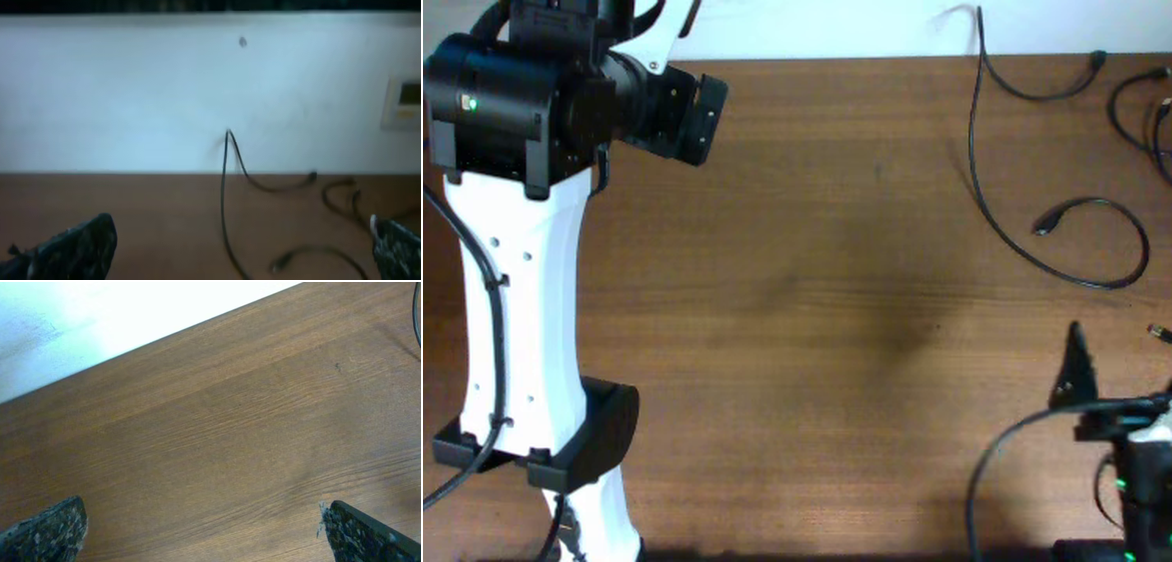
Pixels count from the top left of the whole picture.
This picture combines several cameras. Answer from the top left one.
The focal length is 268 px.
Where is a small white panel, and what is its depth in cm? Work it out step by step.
Pixel: (413, 99)
Edges: (413, 76), (413, 129)
Size in pixels = 129 - 76 = 53 px
Actual size ≈ 12.9 cm
Distance from the camera = focal length × actual size / size in pixels = 268 × 12.9 / 53 = 65.2 cm
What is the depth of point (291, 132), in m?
0.677
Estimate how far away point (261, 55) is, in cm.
60.8
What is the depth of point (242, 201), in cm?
60.2
